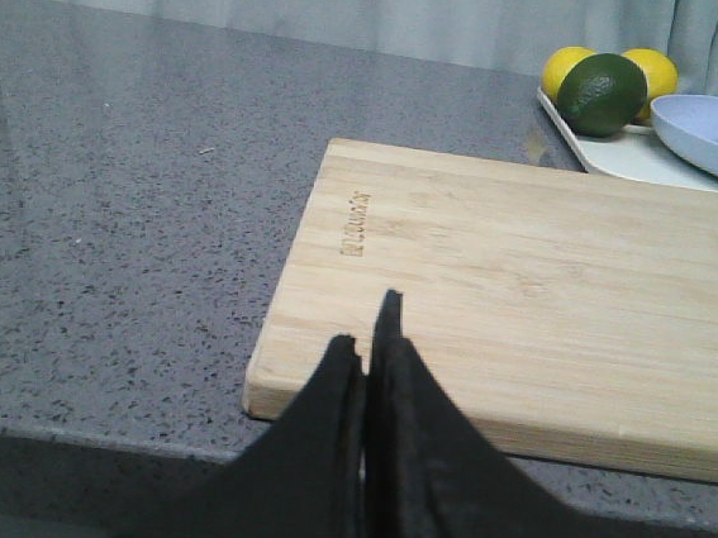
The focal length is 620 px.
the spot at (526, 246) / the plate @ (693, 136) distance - 24.1 cm.
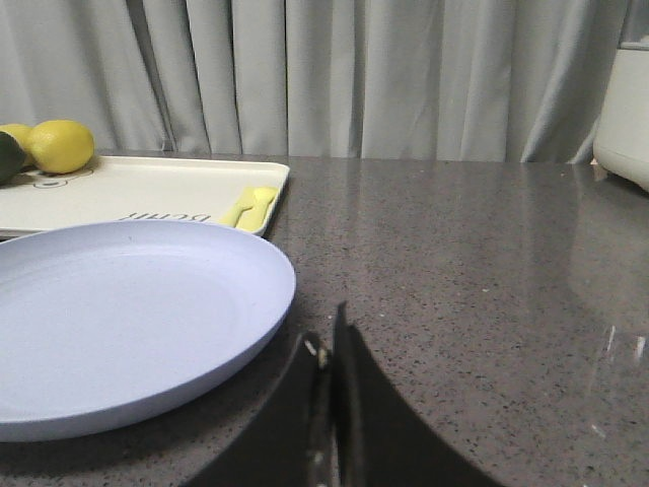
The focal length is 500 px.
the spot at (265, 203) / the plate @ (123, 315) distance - 22.7 cm.
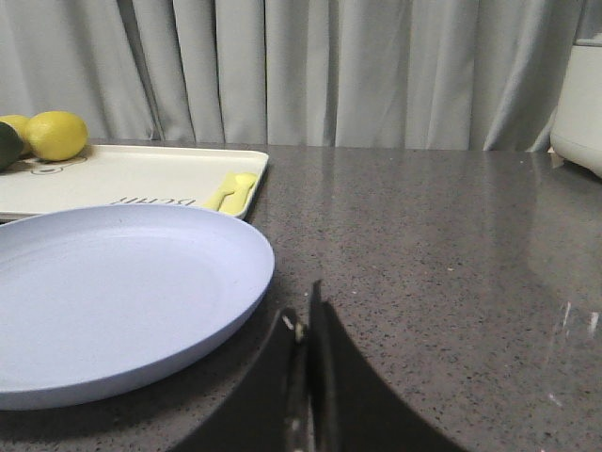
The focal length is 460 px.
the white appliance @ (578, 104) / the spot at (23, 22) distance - 79.6 cm.
